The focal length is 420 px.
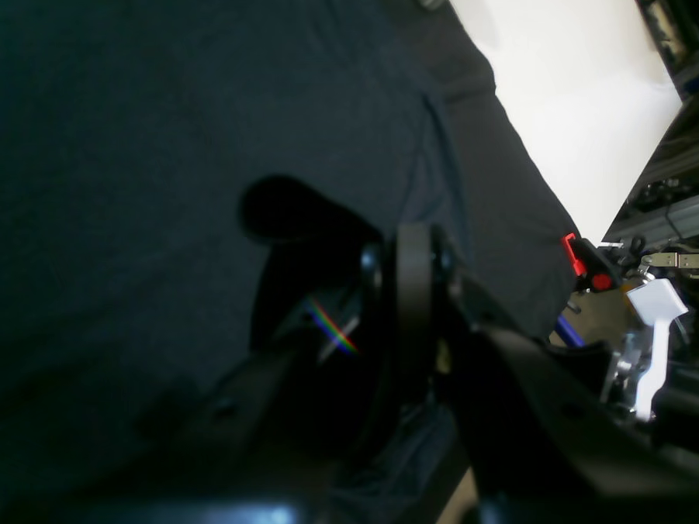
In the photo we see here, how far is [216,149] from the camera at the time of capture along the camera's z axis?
0.978ft

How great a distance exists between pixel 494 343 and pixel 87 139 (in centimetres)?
26.5

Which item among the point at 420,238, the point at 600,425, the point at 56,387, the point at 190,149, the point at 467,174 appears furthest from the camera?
the point at 467,174

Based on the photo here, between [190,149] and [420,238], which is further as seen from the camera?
[190,149]

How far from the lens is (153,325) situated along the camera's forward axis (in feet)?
0.81

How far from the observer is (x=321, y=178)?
1.107ft

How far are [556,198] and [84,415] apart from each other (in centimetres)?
54.0

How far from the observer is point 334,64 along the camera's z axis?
38.2 cm

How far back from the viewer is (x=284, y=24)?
0.36 m

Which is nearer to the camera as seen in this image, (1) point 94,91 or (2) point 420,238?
(2) point 420,238

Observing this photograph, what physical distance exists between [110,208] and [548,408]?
0.842 ft

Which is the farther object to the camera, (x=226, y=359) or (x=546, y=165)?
(x=546, y=165)

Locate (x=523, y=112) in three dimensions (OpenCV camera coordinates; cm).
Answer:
(24.0, -20.6, 56.0)

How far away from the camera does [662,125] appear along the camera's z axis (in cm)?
92.3

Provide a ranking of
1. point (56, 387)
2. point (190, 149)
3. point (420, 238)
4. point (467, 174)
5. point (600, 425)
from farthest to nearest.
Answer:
point (467, 174), point (190, 149), point (56, 387), point (420, 238), point (600, 425)

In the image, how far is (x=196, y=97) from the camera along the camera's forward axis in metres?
0.30

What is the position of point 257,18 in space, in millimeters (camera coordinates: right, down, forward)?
(-71, -191, 347)

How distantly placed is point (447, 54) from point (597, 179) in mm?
342

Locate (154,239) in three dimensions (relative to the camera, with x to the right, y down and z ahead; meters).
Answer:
(-0.110, -0.013, 0.260)

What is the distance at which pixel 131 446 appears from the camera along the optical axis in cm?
22.4

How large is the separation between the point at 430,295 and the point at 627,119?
3.031ft

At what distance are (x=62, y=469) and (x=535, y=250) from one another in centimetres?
45.8

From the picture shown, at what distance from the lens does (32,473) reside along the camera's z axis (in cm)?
20.3
